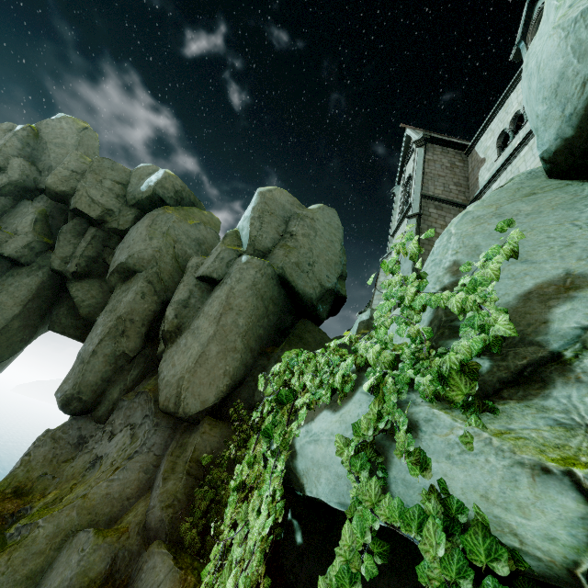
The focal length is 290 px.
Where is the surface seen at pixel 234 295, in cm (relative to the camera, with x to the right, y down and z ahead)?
(-168, 4, 836)

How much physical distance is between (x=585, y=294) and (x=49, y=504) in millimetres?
10267

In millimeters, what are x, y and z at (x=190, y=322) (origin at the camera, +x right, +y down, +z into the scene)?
(-3134, 877, 8914)

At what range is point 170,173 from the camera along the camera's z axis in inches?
480

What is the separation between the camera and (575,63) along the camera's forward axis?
2486 mm

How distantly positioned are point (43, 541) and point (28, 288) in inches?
361

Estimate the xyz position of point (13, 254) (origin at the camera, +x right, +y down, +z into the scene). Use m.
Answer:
(-10.72, -1.49, 11.23)

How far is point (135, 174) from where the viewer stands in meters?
12.5

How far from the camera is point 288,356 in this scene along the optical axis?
4.21 m

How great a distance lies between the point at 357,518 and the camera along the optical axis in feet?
6.53

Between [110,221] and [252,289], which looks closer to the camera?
[252,289]

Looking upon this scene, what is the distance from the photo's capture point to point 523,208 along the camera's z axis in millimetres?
2838

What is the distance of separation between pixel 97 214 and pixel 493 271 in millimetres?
13911

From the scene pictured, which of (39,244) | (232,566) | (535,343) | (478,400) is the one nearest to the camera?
(478,400)

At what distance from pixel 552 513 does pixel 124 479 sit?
8299mm

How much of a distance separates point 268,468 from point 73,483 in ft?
24.3

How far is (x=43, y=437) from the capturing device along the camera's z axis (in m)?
8.52

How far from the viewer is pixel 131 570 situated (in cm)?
527

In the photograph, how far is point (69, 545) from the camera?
5703 mm

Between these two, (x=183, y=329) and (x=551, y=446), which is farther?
(x=183, y=329)

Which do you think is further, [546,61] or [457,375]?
[546,61]

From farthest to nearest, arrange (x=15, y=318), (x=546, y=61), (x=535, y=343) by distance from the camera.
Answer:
(x=15, y=318)
(x=546, y=61)
(x=535, y=343)

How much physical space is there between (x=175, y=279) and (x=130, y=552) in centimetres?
735
